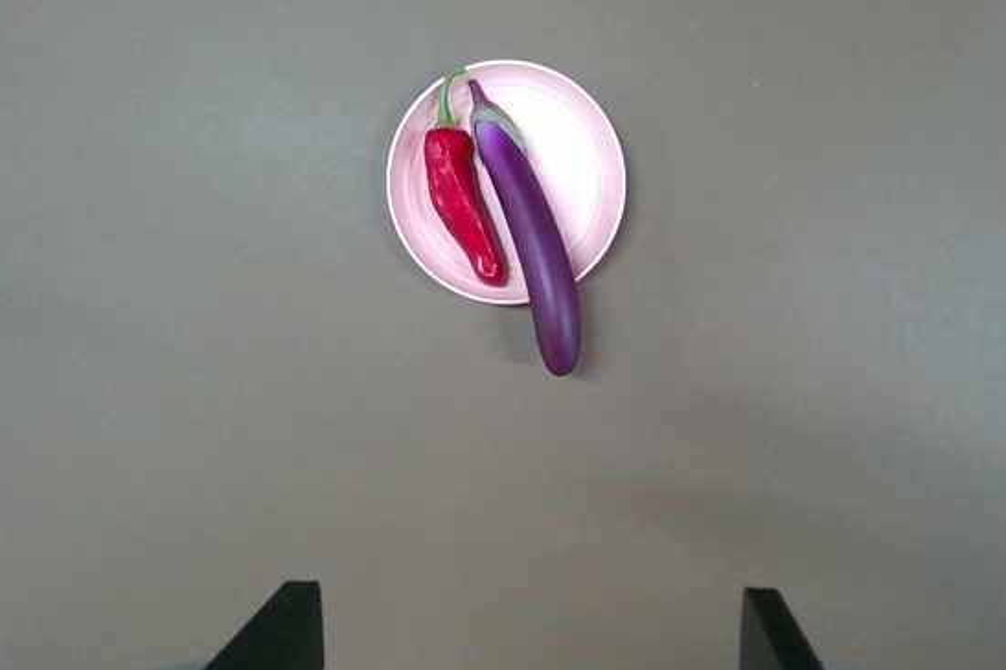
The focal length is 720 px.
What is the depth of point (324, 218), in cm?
61.8
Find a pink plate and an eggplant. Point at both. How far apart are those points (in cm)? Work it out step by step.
Pink plate: pixel (574, 144), depth ≈ 60.5 cm
Eggplant: pixel (548, 277), depth ≈ 55.9 cm
Gap across the image ≈ 12.0 cm
Depth gap = 60.5 − 55.9 = 4.6 cm
Straight-line distance = √(gap across the image² + depth gap²) = √(12.0² + 4.6²) = 12.9 cm
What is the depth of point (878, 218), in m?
0.62
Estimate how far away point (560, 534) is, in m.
0.65
